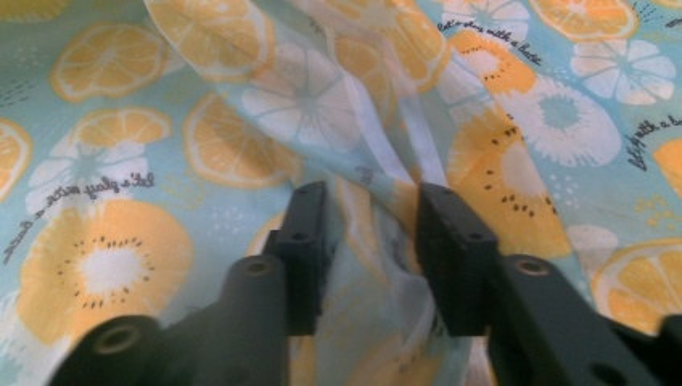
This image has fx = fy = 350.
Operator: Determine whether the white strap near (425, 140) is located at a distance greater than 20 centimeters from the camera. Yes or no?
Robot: No.
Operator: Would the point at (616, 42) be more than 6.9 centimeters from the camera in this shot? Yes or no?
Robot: Yes.
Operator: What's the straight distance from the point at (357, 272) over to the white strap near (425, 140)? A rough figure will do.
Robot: Approximately 5 centimeters.
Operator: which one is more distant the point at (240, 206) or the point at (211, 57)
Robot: The point at (211, 57).
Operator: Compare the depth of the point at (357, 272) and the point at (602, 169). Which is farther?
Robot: The point at (602, 169).
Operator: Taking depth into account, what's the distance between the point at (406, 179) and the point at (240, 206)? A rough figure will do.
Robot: Approximately 5 centimeters.
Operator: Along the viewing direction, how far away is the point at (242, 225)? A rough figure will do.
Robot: Approximately 10 centimeters.
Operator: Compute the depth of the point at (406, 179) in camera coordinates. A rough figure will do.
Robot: Approximately 11 centimeters.
